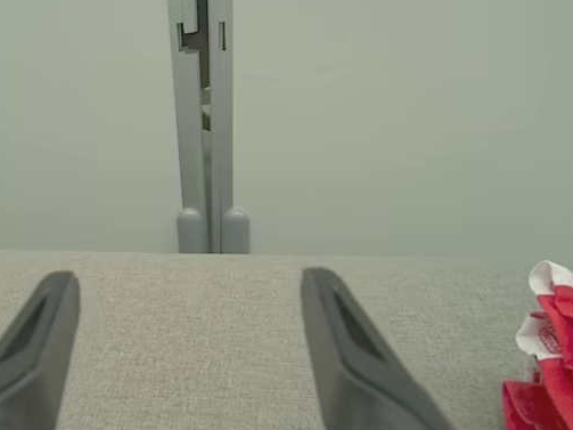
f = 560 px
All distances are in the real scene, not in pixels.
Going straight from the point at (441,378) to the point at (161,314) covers 7.1 in.
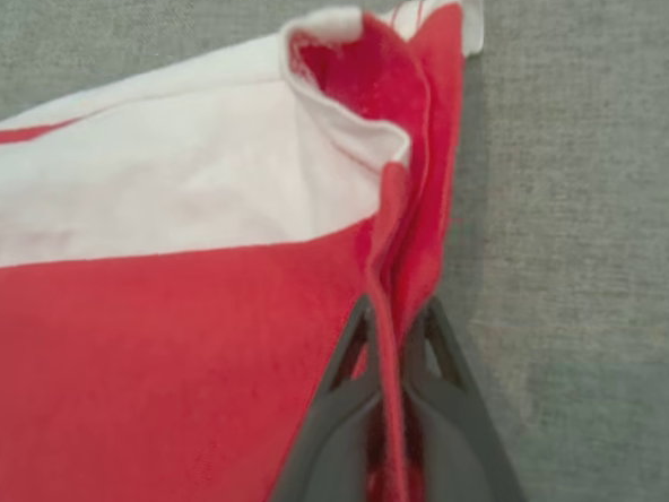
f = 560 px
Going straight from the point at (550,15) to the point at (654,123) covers 1.3 in.
